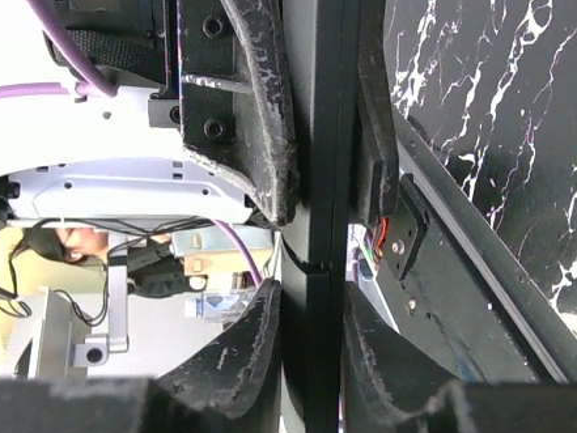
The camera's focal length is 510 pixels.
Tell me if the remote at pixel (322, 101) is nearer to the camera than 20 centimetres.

Yes

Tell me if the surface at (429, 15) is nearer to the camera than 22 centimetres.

No

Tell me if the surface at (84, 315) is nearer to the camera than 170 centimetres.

Yes

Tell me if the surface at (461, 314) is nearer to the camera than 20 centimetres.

No

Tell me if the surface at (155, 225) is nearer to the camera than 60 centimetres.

No

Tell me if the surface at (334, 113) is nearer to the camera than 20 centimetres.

Yes

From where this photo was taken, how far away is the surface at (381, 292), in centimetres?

53.8

